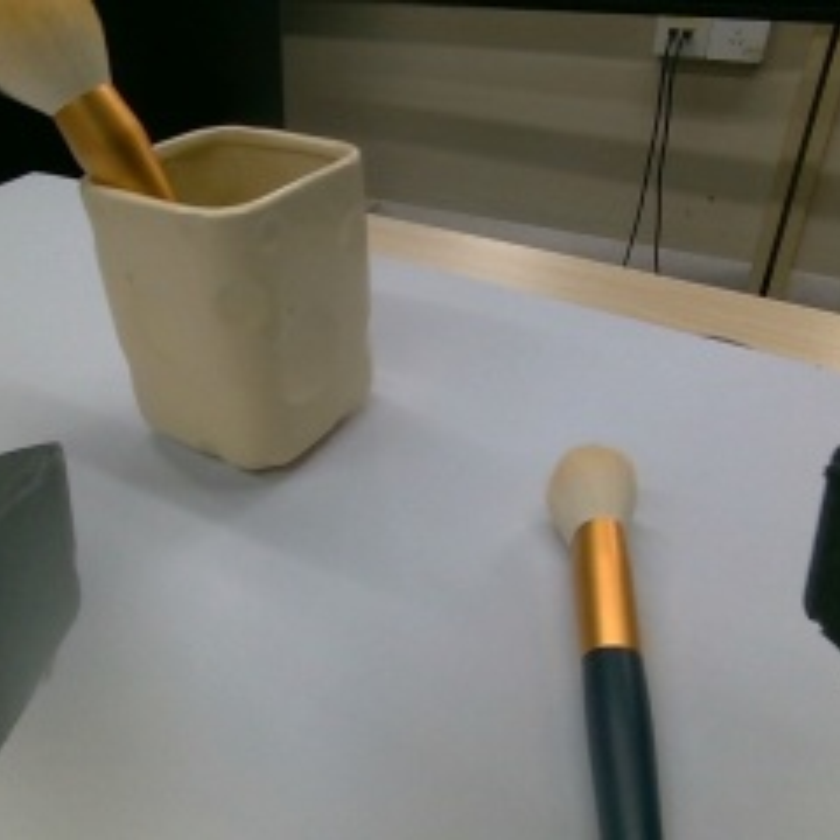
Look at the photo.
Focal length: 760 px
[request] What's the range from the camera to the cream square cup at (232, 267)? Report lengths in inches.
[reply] 9.5 inches.
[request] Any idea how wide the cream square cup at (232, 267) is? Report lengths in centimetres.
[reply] 9.5 centimetres.
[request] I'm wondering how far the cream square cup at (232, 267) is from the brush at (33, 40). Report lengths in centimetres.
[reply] 9.0 centimetres.
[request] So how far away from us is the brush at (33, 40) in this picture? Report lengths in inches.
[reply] 9.1 inches.
